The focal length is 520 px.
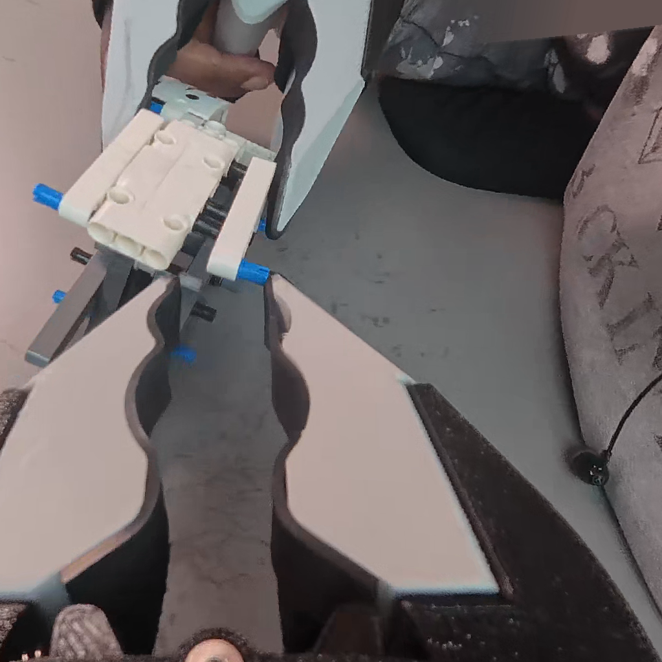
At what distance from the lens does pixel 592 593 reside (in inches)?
2.75

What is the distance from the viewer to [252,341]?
0.766 feet

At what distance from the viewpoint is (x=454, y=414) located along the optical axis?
0.096m

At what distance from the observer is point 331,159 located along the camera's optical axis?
337 millimetres

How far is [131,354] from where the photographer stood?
3.84 inches

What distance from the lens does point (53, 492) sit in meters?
0.068

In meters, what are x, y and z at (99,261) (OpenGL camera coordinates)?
(-0.078, 0.023, -0.161)

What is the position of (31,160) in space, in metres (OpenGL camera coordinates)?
(-0.157, 0.089, -0.247)

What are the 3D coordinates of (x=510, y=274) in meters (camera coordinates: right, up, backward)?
(0.098, 0.033, -0.330)

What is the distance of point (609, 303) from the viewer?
280 mm

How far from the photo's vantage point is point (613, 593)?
0.230ft

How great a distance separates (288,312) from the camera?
0.119 meters
